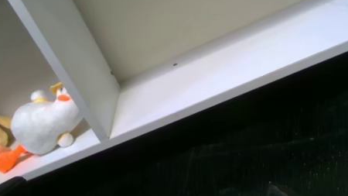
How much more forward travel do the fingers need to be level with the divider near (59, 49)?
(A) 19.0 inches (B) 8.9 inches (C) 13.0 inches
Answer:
(B)
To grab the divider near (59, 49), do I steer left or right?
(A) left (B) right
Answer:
(A)
